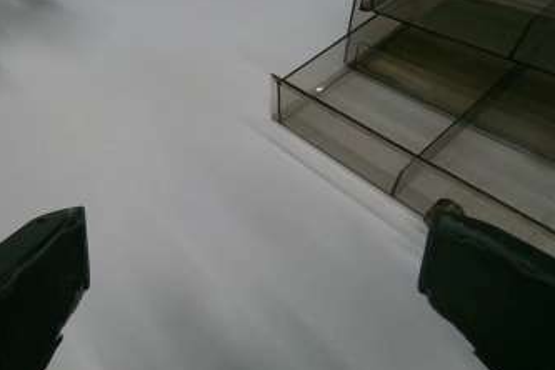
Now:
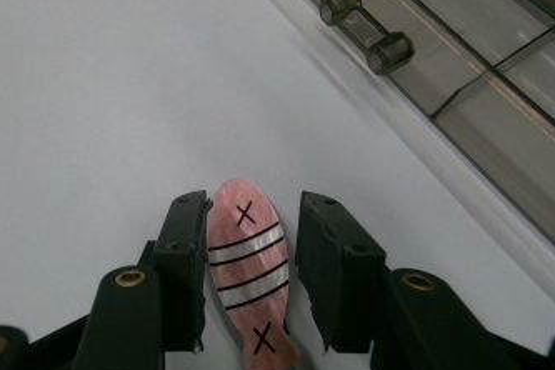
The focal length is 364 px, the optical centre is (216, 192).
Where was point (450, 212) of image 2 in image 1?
out of view
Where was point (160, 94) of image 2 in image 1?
[296, 314]
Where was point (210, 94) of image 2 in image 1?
[343, 308]
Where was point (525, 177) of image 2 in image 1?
out of view
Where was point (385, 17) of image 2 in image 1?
[473, 210]
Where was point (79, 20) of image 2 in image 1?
[199, 248]
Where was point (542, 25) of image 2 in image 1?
out of view
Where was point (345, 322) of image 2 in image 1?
on the gripper
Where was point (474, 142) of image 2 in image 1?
out of view
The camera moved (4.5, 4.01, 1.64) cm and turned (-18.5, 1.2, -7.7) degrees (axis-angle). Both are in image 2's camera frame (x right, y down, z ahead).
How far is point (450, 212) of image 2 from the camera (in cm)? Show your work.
Same point in image 1: out of view, so can't triangulate
Depth by eye ≈ 11.6 cm
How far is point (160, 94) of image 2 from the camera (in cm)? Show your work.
Same point in image 1: (296, 314)
Lens distortion: small
Without the rotation = (296, 314) rotated by (18.5, -1.2, 7.7) degrees = (275, 201)
Disparity in x = 275 - 160 = 115 px
Pixels from centre = 275 - 216 = 59 px
Depth = (focal length · move right - pixels from centre · move ahead) / disparity = (364 · 4.5 - 59 · 1.64) / 115 = (1638 - 96.76) / 115 = 1541.24 / 115 = 13.4 cm
